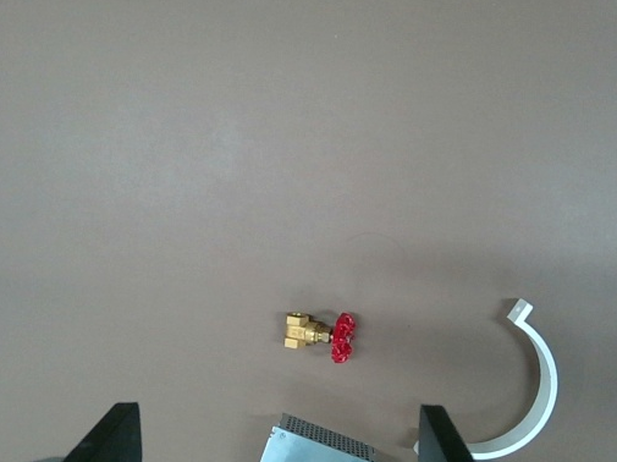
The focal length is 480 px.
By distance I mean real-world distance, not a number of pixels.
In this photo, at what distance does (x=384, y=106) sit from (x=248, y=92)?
0.475ft

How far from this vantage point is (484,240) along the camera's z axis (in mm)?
502

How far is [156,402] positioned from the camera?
531mm

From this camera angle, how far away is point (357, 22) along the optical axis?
50.2 cm

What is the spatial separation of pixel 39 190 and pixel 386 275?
398 millimetres

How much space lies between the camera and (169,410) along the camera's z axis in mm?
531

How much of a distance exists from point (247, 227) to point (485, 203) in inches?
10.06

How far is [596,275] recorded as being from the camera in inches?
19.53

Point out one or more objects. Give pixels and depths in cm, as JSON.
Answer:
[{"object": "white curved clip", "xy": [547, 395], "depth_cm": 48.2}, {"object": "red-handled brass valve", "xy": [320, 334], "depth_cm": 49.2}]

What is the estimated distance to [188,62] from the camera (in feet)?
1.69

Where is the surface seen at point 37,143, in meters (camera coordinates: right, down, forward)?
(-0.302, -0.097, 0.529)

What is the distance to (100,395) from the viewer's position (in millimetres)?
535

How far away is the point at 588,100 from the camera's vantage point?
490 mm

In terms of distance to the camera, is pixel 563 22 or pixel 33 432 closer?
pixel 563 22

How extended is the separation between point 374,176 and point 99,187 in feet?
0.99

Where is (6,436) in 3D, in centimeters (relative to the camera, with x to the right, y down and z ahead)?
(-35.6, 24.3, 54.3)

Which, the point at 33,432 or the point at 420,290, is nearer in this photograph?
the point at 420,290
